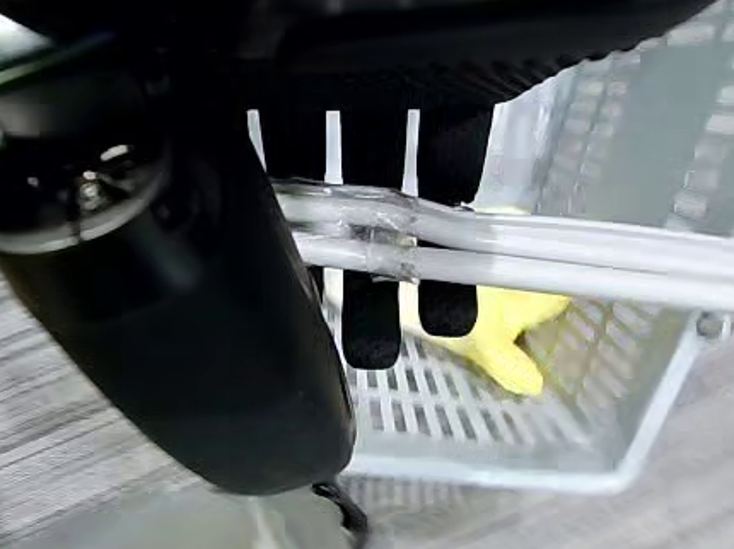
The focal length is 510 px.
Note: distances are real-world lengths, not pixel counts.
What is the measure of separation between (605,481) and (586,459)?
0.052 feet

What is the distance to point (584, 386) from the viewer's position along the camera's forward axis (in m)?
0.347

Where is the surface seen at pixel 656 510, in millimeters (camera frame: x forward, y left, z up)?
(626, -339, -279)

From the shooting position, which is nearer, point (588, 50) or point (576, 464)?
point (588, 50)

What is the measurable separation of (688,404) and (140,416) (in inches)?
29.02

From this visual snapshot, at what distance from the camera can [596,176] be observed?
368mm

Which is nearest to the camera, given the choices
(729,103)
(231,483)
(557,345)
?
(231,483)

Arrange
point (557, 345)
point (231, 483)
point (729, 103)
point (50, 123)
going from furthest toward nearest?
point (557, 345), point (729, 103), point (231, 483), point (50, 123)

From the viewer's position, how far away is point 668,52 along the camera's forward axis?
0.302m

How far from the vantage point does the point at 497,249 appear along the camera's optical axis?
106mm

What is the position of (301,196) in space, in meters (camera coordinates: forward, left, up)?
(0.107, 0.014, 0.016)

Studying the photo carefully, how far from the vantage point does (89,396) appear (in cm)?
63.9

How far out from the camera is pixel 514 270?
107 millimetres

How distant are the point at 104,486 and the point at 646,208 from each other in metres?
0.639

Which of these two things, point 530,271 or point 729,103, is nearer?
point 530,271

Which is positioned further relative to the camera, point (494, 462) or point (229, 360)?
point (494, 462)

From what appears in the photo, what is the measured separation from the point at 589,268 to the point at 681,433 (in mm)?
665

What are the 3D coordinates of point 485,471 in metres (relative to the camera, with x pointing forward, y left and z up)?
(0.319, -0.072, -0.120)

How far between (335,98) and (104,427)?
0.681 metres

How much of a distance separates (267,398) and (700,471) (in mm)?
729

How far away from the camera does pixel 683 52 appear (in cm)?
29.1

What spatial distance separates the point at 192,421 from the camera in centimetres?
7.5

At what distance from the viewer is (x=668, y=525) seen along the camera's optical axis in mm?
622
